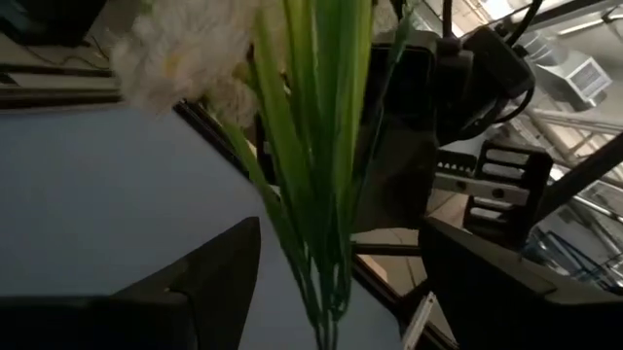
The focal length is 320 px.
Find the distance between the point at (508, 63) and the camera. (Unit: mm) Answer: 220
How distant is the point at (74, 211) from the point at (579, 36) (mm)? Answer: 4716
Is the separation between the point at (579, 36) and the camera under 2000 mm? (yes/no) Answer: No.
